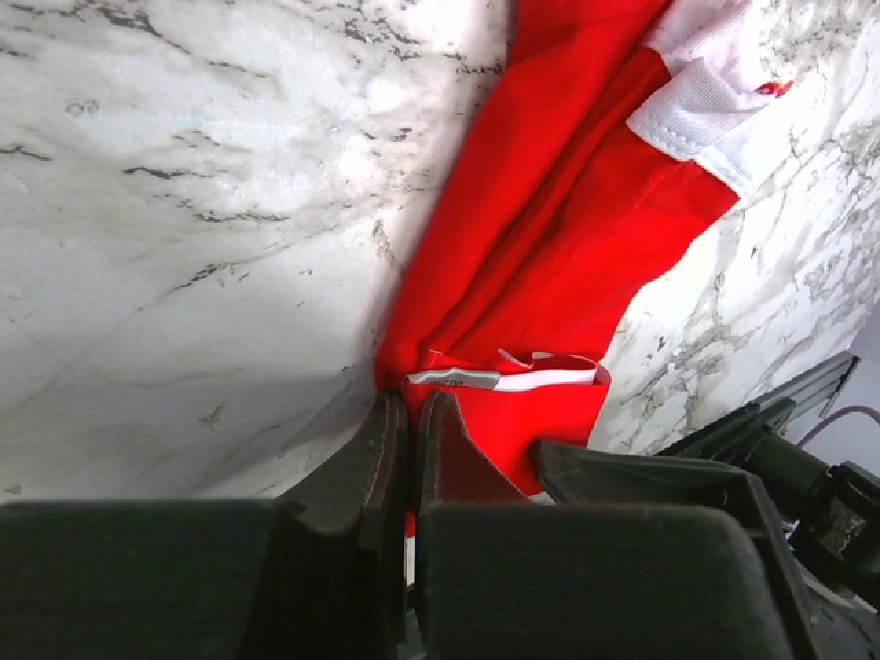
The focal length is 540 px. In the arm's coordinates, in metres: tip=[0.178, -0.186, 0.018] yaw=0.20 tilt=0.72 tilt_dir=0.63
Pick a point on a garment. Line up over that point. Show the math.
Garment: at (612, 145)
Where the gripper would land: (398, 386)
Offset right in the image ~ 0.056 m
Offset up in the image ~ 0.062 m
Image right, in the arm's axes = (cos(yaw), sin(yaw)) = (cos(0.20), sin(0.20)) = (0.980, 0.199)
Image up, in the arm's axes = (-sin(yaw), cos(yaw)) = (-0.199, 0.980)
Move = offset right * image right + offset up * image up = 0.056 * (0.980, 0.199) + 0.062 * (-0.199, 0.980) = (0.043, 0.072) m
New position = tip + move = (0.178, -0.186) + (0.043, 0.072) = (0.221, -0.114) m
Length of the move = sqrt(0.043**2 + 0.072**2) = 0.084 m
Lined up already (within 0.02 m)? 0.084 >= 0.02, so no
